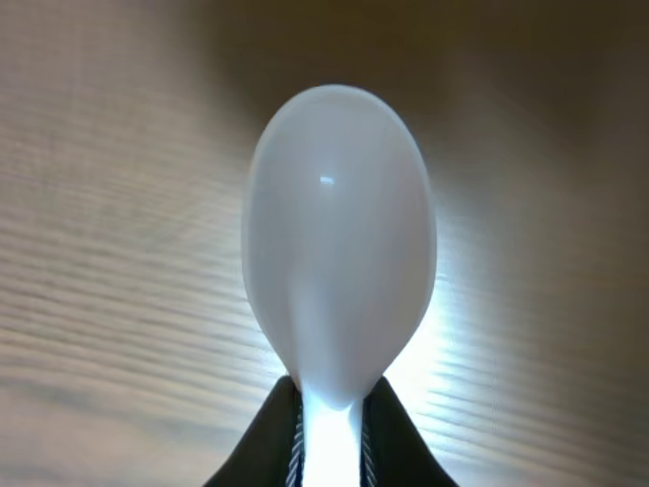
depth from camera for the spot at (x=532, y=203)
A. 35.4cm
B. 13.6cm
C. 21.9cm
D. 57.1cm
B.
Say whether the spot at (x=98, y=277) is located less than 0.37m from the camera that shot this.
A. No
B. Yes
B.
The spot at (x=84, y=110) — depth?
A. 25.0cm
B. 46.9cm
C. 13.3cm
C.
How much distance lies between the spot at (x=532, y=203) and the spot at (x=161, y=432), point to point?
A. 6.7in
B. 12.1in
A.
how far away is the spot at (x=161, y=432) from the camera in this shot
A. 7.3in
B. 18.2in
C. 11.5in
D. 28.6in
A.
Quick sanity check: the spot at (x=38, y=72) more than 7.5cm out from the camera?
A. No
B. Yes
B.
